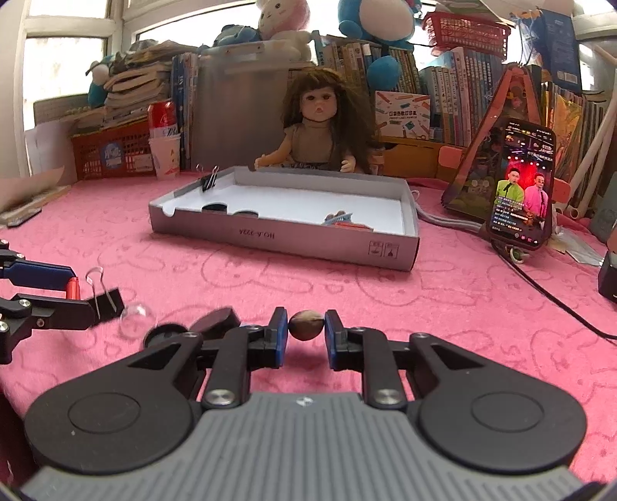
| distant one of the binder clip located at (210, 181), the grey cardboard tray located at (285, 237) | the binder clip |
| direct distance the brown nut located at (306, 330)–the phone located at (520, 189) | 0.318 m |
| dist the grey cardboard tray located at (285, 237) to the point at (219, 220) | 0.072 m |
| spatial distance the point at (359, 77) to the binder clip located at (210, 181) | 0.404 m |
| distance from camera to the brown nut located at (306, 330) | 0.137 m |
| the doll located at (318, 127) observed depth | 0.492 m |
